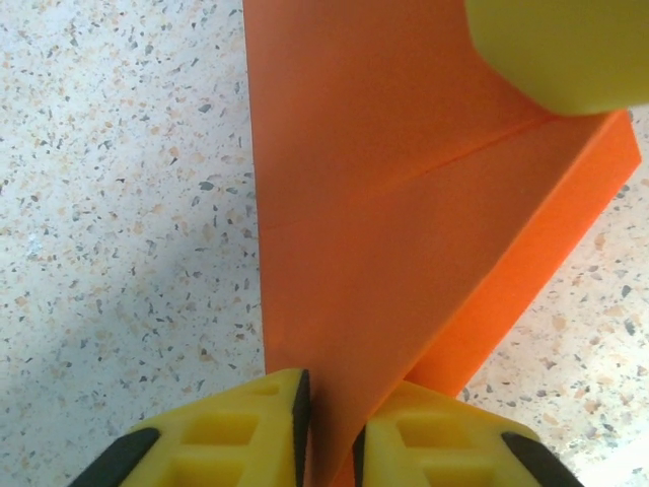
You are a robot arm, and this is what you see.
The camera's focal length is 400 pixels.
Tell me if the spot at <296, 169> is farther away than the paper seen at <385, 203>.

yes

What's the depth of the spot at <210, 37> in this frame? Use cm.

13.2 cm

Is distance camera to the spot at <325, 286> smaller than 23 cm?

yes

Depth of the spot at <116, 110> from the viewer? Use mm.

139 mm

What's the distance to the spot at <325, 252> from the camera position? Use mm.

97 mm

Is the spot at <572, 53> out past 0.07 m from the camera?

no

